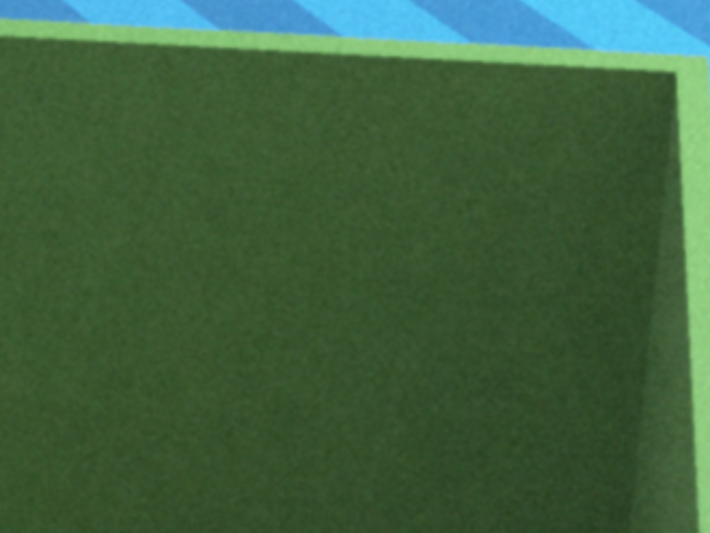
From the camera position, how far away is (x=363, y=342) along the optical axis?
1.331 feet

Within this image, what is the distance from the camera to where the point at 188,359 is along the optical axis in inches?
16.19

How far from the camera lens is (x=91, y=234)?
397mm

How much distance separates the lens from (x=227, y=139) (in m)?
0.384

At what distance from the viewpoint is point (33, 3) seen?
2.372 ft

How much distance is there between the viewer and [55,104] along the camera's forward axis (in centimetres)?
38.2
